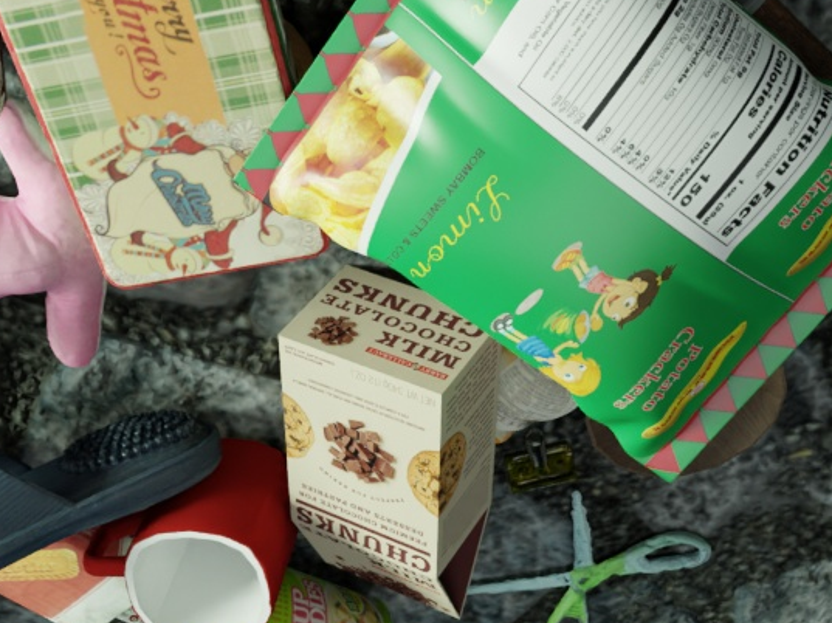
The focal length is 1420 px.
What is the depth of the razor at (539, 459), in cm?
82.8
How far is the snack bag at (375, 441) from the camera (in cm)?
80.0
